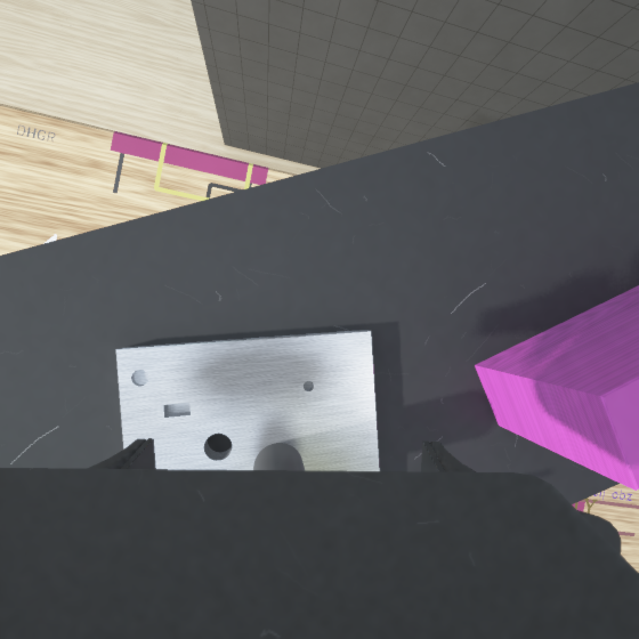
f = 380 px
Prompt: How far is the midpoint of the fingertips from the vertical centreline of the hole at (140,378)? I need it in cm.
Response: 7.2 centimeters.

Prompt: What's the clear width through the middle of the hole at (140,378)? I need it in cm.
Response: 0.9 centimeters.

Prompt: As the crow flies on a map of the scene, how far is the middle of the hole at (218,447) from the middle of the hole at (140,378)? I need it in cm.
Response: 5.5 centimeters.

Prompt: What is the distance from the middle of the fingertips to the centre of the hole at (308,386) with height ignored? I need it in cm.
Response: 1.8 centimeters.

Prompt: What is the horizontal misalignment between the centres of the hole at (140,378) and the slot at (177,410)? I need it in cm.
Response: 2.5 centimeters.

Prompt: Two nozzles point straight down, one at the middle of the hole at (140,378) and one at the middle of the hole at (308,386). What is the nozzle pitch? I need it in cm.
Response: 8.8 centimeters.

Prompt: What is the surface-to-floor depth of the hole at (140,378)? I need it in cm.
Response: 0.4 centimeters.

